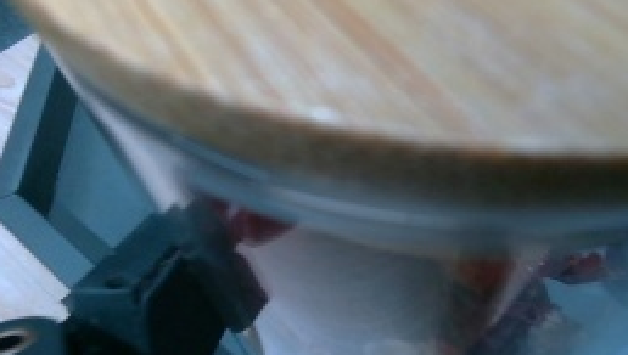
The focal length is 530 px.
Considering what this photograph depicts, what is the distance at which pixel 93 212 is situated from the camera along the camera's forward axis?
20.9 cm

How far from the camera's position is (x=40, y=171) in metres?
0.208

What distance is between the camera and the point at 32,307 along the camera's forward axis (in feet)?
1.084

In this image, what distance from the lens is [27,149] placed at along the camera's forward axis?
20.4cm

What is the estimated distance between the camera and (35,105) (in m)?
0.217

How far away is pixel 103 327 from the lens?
0.231 feet

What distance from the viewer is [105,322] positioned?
7.0 cm

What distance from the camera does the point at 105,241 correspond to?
20.1 centimetres

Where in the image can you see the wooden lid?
(453, 13)
